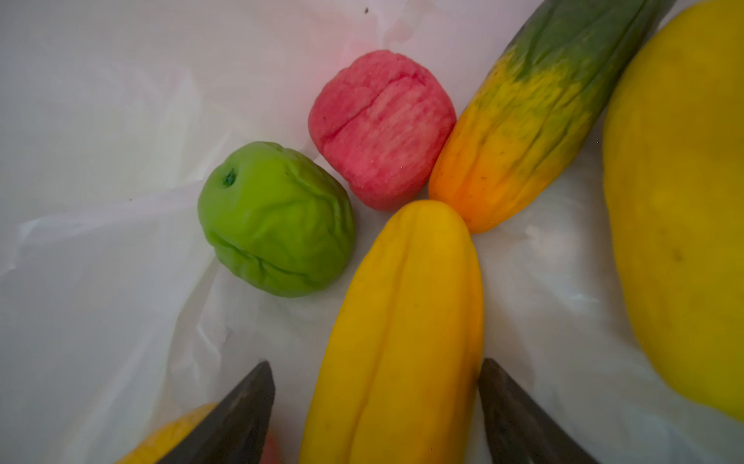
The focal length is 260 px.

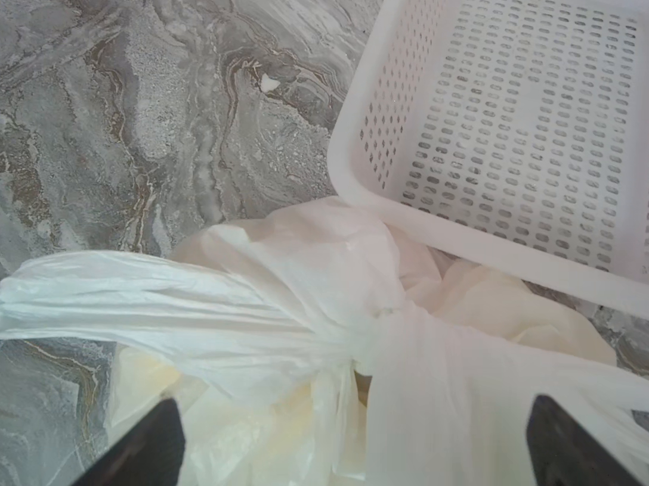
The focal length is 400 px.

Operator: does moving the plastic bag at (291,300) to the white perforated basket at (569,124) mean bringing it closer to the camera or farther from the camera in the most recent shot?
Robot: farther
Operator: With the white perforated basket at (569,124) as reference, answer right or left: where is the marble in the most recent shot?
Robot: left
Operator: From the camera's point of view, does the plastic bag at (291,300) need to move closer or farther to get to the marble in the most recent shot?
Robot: farther
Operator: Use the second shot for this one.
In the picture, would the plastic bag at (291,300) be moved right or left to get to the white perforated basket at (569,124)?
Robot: right
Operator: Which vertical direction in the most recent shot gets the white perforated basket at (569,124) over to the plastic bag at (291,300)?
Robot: down
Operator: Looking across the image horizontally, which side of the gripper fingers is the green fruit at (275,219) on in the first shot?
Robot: left
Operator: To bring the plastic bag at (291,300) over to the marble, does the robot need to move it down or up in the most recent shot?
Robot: up
